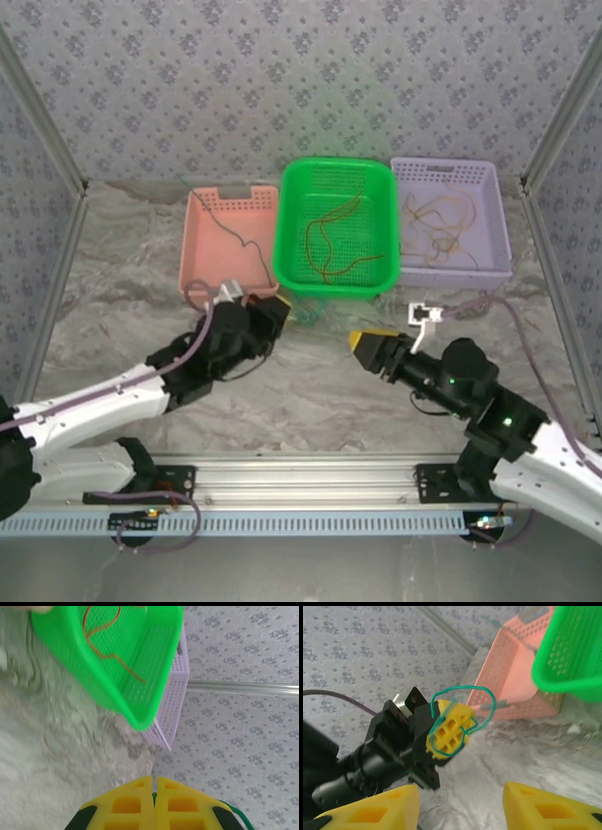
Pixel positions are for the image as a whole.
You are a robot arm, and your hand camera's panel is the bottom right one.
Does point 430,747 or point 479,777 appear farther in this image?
point 479,777

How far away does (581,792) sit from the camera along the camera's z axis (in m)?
0.275

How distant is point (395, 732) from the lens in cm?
21.4

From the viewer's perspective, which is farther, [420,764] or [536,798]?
[420,764]

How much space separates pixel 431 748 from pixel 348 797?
0.109 metres

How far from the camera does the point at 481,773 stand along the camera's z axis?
45.8 cm

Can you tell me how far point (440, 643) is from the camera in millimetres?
886

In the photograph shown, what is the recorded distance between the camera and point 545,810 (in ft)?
0.233

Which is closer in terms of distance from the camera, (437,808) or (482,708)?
(482,708)

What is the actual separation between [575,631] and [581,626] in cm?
2.0

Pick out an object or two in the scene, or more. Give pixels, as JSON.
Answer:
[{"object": "green cable", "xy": [466, 687]}]

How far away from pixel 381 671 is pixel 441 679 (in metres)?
0.250

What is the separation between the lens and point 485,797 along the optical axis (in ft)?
1.348

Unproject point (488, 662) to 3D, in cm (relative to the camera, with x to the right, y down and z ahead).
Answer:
(9.8, -15.1, 55.0)

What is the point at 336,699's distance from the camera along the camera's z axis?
2.237 feet

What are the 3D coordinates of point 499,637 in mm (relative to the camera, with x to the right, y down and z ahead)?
(138, -236, 584)

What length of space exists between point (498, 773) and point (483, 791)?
49 millimetres

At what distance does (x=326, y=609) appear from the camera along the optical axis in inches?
26.86
